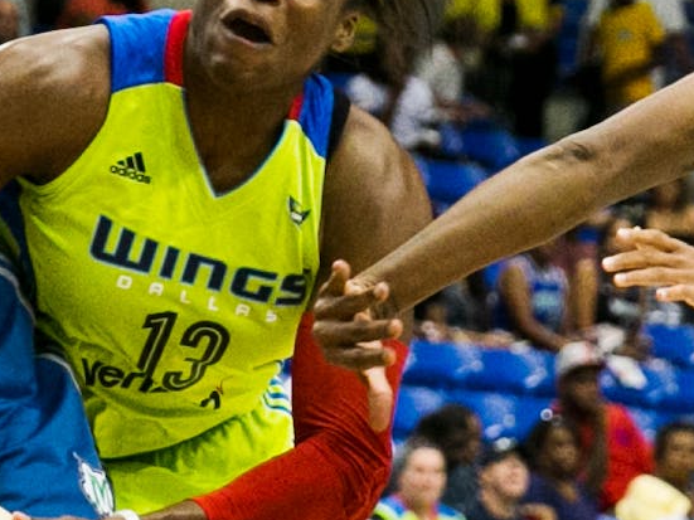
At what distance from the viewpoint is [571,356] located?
11.9 metres

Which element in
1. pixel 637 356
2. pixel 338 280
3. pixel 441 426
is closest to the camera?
pixel 338 280

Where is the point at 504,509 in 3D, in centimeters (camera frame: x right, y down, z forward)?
(65, 104, 995)

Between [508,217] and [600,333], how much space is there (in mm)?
10518

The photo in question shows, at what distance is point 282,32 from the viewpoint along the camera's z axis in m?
4.01

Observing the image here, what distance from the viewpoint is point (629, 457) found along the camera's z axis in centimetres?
1135

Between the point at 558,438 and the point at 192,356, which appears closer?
the point at 192,356

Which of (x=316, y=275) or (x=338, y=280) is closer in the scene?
(x=338, y=280)

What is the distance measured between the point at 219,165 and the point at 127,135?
0.18 metres

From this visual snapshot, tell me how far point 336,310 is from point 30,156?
2.71 ft

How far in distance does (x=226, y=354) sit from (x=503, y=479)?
5816mm

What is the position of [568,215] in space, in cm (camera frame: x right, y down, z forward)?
(32, -6, 343)

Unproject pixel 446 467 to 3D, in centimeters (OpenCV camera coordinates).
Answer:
(42, 88, 1014)

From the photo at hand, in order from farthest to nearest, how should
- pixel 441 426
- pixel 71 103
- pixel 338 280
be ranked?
pixel 441 426 > pixel 71 103 > pixel 338 280

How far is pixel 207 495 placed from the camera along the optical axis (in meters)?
4.06

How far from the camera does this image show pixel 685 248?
12.8 ft

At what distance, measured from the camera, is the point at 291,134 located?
419cm

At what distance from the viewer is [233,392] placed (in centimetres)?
450

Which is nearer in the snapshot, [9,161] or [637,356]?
[9,161]

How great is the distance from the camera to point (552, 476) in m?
10.8

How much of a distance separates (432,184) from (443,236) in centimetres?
1149

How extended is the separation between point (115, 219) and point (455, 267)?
0.88m

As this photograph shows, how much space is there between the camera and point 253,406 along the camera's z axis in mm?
4631
